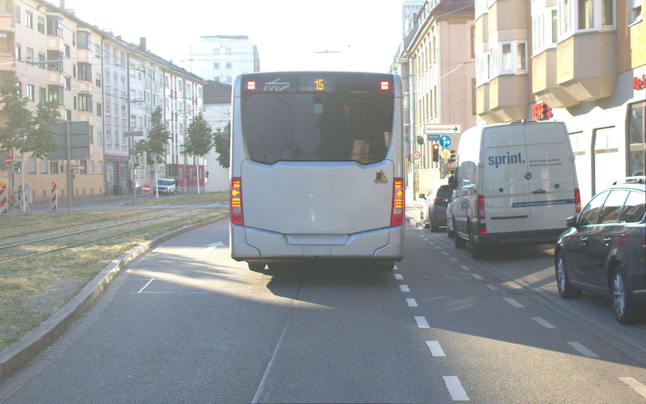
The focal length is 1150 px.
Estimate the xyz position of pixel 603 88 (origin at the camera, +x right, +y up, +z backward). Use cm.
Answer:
(742, 285, -3027)

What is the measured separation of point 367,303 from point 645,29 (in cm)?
1632

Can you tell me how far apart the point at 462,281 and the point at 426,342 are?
675cm

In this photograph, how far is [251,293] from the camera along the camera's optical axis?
16.0 m

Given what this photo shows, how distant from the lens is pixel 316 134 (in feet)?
52.8

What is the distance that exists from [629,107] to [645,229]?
19.1 metres

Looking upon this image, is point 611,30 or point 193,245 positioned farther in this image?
point 611,30

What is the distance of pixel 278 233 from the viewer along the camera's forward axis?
16148mm

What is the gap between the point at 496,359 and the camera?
10115 mm

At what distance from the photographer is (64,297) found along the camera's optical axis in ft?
47.4

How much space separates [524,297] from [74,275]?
6.90 metres

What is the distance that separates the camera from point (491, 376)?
361 inches

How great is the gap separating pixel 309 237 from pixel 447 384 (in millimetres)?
7413

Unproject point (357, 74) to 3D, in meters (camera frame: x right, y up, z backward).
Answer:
(0.52, 1.72, -16.20)

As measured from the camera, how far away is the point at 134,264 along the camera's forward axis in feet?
67.1

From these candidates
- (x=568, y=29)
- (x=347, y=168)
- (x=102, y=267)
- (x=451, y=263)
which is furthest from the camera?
(x=568, y=29)

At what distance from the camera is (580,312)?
13468 millimetres

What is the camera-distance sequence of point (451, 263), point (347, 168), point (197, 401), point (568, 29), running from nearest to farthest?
point (197, 401) < point (347, 168) < point (451, 263) < point (568, 29)

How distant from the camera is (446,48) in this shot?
72.5m

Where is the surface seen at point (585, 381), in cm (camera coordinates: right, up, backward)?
(205, -141, -893)

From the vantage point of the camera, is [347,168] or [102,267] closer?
[347,168]

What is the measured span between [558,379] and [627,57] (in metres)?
22.2

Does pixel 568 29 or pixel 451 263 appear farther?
pixel 568 29
